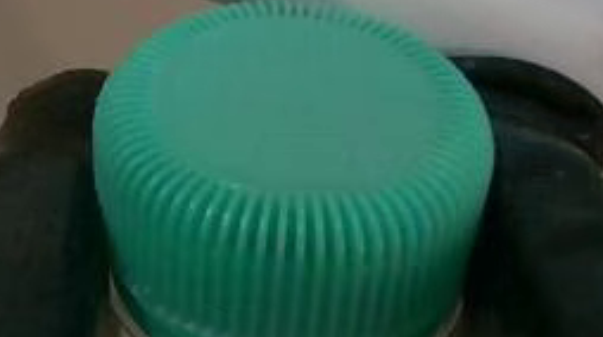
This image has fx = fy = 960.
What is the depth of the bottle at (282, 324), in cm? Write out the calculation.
Real span ≈ 2.5 cm
Opposite edges: (125, 323), (448, 326)
Span in the image = √((448 - 125)² + (326 - 323)²) = 323 px
Distance = focal length · real span / span in the image = 960 · 2.5 / 323 = 7.4 cm
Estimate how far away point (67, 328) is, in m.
0.062
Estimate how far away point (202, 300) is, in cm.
6.9
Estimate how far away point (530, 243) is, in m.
0.067
